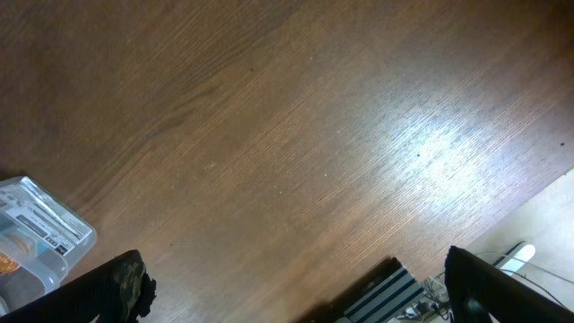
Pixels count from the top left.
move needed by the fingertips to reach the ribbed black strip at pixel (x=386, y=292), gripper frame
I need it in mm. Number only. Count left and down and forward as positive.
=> -135, 252, 210
